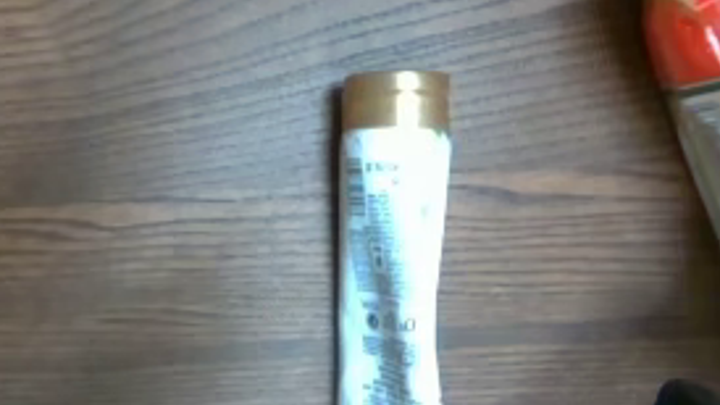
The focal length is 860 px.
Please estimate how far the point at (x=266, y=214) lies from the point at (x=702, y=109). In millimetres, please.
around 198 mm
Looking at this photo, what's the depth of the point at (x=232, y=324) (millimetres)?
around 411 mm
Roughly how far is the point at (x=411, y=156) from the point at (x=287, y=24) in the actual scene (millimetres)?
around 94 mm
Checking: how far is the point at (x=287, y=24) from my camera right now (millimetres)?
around 416 mm
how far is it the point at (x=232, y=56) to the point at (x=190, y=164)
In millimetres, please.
around 57 mm
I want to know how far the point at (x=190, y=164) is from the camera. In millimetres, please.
around 406 mm
